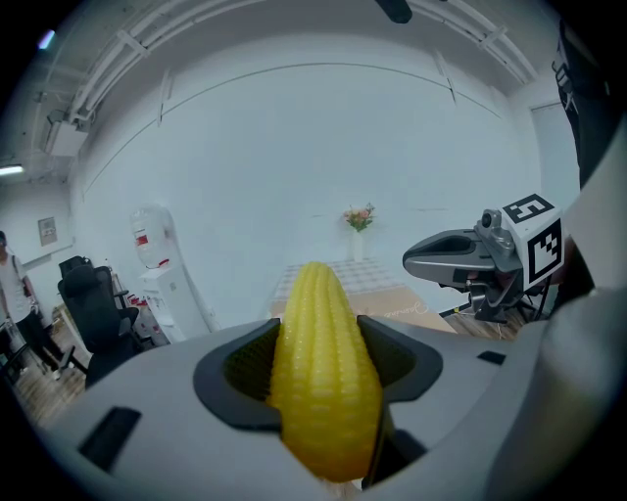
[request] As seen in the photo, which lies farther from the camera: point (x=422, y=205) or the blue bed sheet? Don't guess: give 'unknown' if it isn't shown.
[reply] unknown
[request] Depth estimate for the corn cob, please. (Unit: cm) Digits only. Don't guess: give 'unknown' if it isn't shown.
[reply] 7.5
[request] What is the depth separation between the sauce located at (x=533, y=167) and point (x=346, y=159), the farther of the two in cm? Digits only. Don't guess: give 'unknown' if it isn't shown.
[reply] unknown
